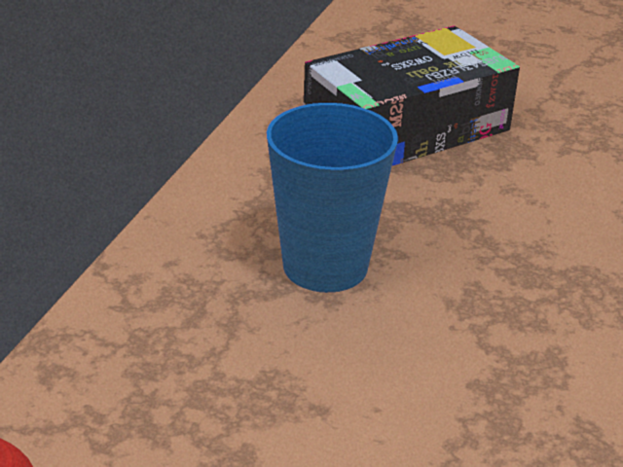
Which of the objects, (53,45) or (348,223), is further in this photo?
(53,45)

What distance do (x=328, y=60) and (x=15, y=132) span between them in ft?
5.378

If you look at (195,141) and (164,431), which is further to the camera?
(195,141)

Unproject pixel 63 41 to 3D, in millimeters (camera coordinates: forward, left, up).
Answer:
(2824, 629, 488)

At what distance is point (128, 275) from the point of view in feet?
2.635

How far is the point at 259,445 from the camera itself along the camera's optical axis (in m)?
0.672

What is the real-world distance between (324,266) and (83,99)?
1910mm

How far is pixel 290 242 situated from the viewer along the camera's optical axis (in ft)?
2.553

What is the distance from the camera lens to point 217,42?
9.346ft

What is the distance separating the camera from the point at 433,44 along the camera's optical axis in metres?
0.985

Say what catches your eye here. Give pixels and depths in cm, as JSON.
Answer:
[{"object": "box", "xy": [422, 89], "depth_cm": 91.6}]

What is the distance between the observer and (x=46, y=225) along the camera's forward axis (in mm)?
2166

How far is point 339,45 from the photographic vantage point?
112.3 cm

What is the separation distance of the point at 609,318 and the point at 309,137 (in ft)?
0.813

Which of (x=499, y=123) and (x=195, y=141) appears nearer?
(x=499, y=123)

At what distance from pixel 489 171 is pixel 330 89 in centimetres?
15.0

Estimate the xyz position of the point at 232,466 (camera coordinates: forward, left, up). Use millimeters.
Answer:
(657, 47, -138)

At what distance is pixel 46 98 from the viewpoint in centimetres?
257.8
